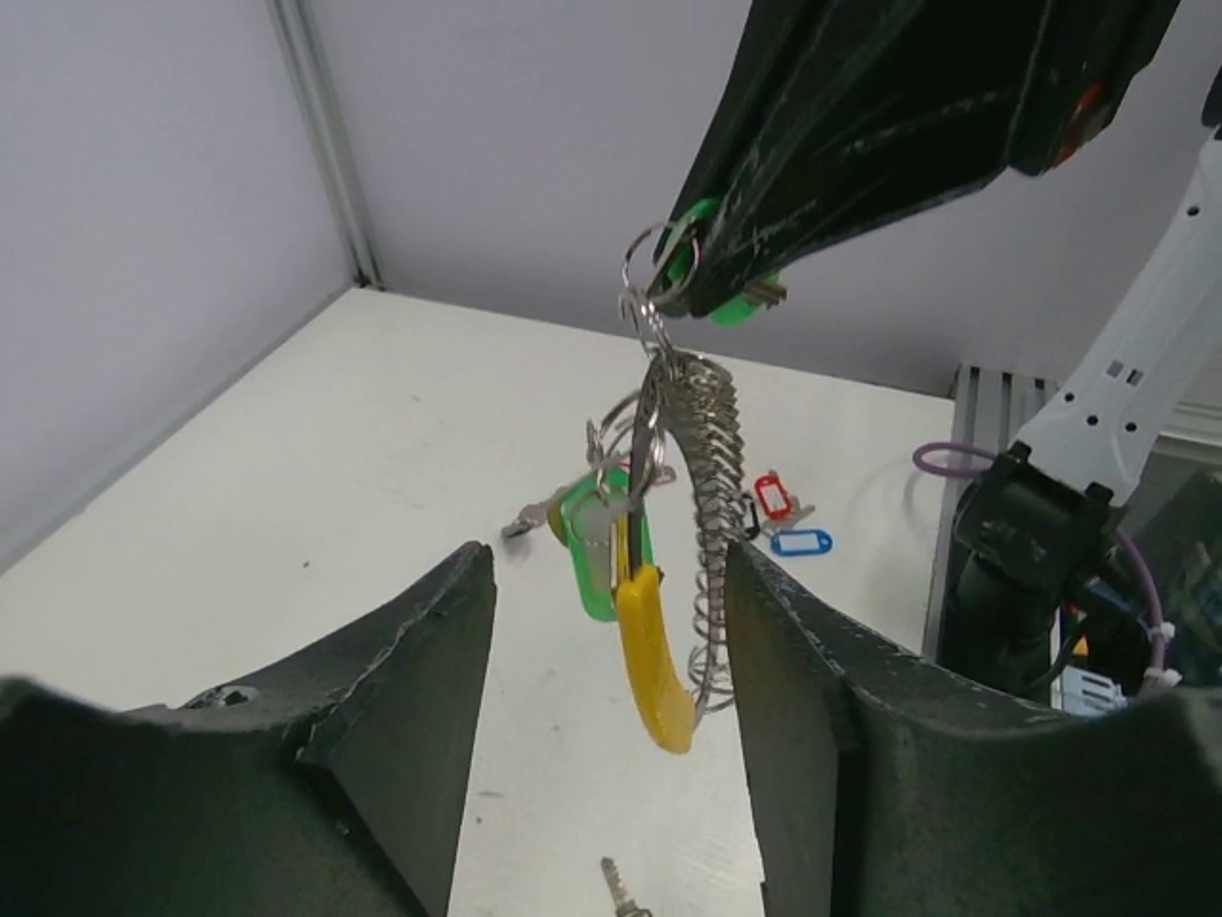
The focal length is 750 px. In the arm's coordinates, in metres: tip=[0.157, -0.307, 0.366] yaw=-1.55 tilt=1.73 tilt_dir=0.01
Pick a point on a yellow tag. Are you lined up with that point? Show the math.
Yellow tag: pixel (663, 705)
Spot straight below the gripper: (618, 637)
Error right in the image ≈ 0.010 m
Error up in the image ≈ 0.002 m
Image right, in the arm's axes = (cos(yaw), sin(yaw)) = (cos(-1.55), sin(-1.55)) = (0.021, -1.000)
Image up, in the arm's axes = (-sin(yaw), cos(yaw)) = (1.000, 0.021)
Move = error right × image right + error up × image up = 0.010 × (0.021, -1.000) + 0.002 × (1.000, 0.021) = (0.002, -0.010) m
New position = tip + move = (0.157, -0.307) + (0.002, -0.010) = (0.159, -0.317) m
Length of the move = √(0.002² + (-0.010)²) = 0.010 m
Lined up (within 0.02 m)? 0.010 < 0.02, so yes
